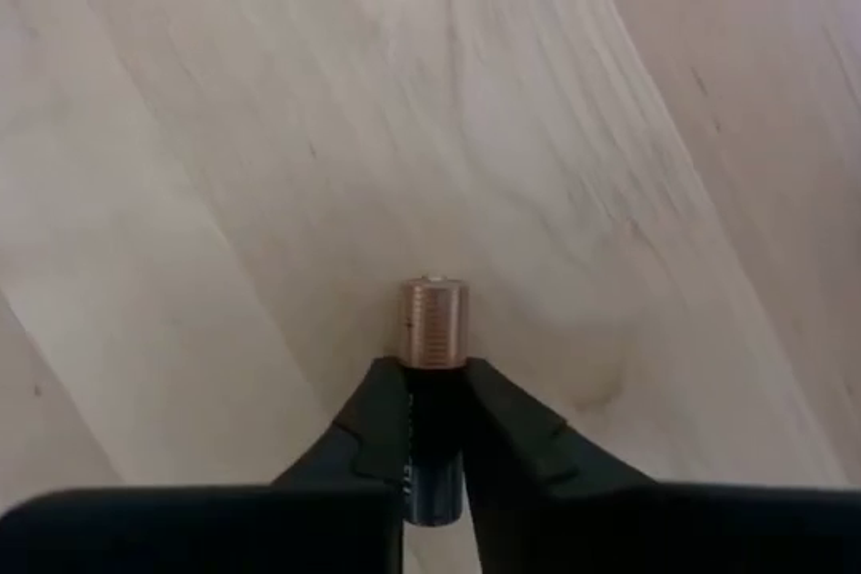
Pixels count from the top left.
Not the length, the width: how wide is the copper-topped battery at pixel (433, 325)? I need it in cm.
1.2 centimetres
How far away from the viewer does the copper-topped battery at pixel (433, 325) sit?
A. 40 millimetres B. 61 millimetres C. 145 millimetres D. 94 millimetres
D
